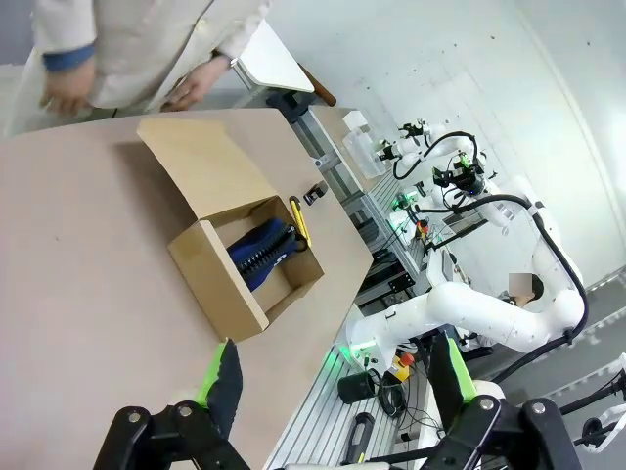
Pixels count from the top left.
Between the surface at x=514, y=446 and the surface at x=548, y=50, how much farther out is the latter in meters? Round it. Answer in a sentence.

It's 2.2 meters farther away.

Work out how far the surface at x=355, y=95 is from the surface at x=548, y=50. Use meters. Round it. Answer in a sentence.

It's about 1.9 meters.

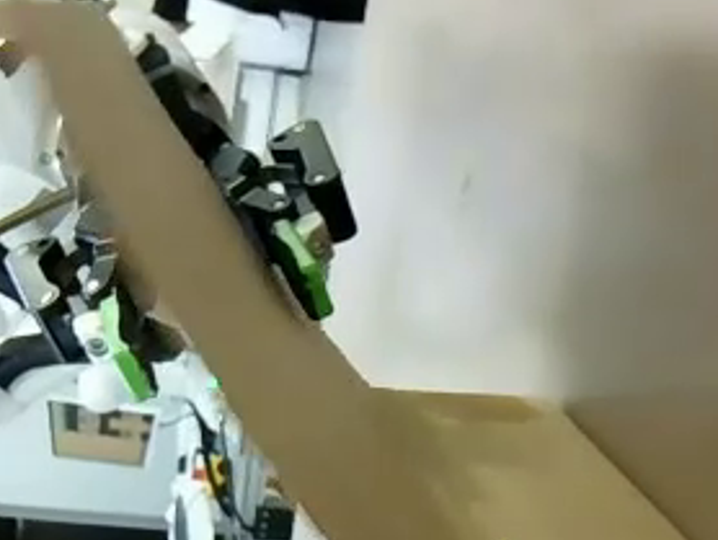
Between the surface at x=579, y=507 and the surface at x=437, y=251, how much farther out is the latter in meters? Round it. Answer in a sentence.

It's 0.3 meters farther away.

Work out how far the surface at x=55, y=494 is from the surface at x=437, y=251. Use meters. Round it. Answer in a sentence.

It's about 5.5 meters.

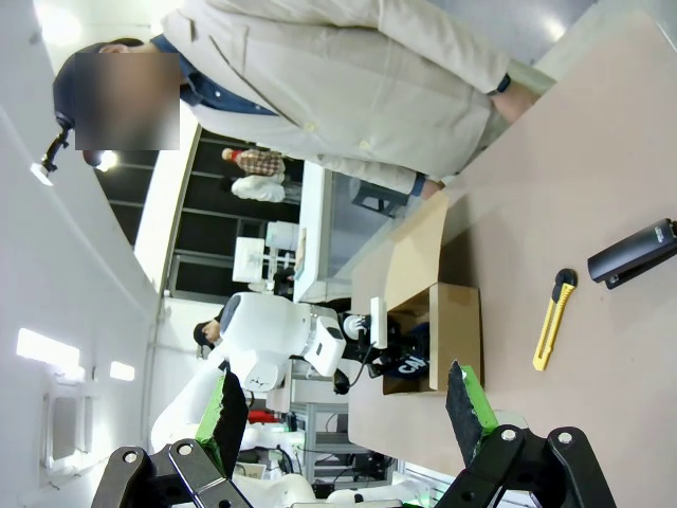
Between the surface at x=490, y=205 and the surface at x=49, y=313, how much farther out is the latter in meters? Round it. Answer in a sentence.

It's 1.6 meters farther away.

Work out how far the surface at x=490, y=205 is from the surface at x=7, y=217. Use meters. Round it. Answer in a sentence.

It's about 2.4 meters.

